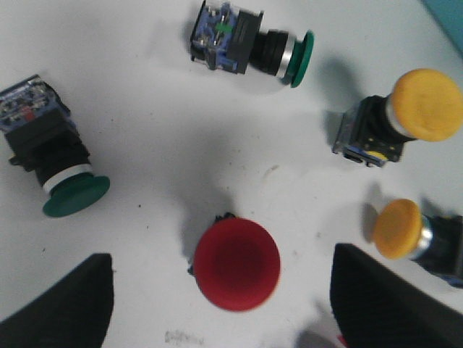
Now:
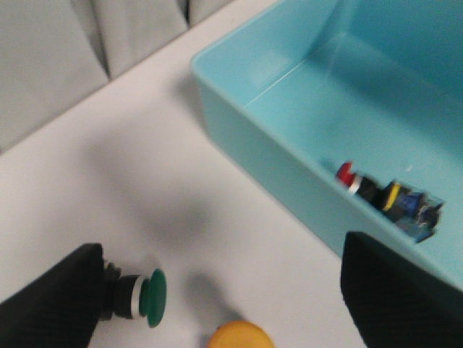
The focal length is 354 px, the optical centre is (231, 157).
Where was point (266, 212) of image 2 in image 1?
[414, 15]
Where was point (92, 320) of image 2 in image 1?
on the gripper
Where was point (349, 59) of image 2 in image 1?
out of view
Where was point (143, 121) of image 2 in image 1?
out of view
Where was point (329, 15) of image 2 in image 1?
out of view
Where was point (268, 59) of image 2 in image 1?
out of view
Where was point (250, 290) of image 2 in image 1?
[383, 84]
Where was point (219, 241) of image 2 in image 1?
[360, 30]
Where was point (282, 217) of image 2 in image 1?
[429, 25]
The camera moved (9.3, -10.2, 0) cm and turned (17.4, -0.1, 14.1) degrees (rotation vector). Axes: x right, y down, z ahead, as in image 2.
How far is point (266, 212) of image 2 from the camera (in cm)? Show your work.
Same point in image 1: (414, 15)
Lens distortion: small
Corrected for the turn = (414, 15) rotated by (-17.4, 0.1, -14.1) degrees = (375, 92)
Parallax in y = 92 - 212 = -120 px
Pixels from centre = 92 - 157 = -65 px
Depth = (focal length * move down - pixels from centre * move ahead) / parallax = (354 * (-10.2) - (-65) * 0) / (-120) = (-3610.8 - 0) / (-120) = -3610.8 / (-120) = 30.1 cm
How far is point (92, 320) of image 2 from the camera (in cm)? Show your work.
Same point in image 1: it moves with the camera, so can't triangulate
Depth: about 9.0 cm
